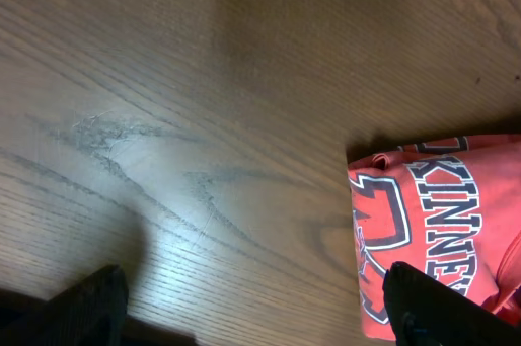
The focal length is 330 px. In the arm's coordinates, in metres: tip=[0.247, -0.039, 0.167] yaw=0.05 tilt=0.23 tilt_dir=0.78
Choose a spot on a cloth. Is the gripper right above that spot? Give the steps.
Cloth: pixel (464, 199)
Spot straight below the gripper: (217, 140)
Offset right in the image ≈ 0.173 m
Offset up in the image ≈ -0.034 m
Image right, in the arm's axes = (cos(yaw), sin(yaw)) = (cos(0.05), sin(0.05)) = (0.999, 0.050)
Image up, in the arm's axes = (-sin(yaw), cos(yaw)) = (-0.050, 0.999)
Move = offset right × image right + offset up × image up = 0.173 × (0.999, 0.050) + (-0.034) × (-0.050, 0.999) = (0.175, -0.025) m
Target = tip + move = (0.247, -0.039) + (0.175, -0.025) = (0.422, -0.064) m
Length of the move = √(0.175² + (-0.025)²) = 0.177 m
Lined up (within 0.02 m)? 0.177 ≥ 0.02, so no
